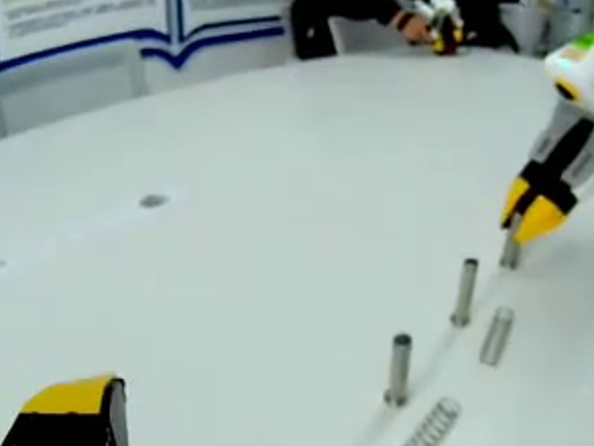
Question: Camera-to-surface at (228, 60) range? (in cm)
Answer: It's 243 cm away.

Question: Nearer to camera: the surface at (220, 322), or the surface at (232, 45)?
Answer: Going with the surface at (220, 322).

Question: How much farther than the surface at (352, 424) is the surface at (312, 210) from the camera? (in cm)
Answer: Roughly 24 cm.

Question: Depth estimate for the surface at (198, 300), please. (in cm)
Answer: Approximately 36 cm.

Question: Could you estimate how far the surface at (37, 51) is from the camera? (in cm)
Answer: The depth is 167 cm.

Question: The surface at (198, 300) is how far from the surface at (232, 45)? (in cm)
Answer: It comes to 234 cm.

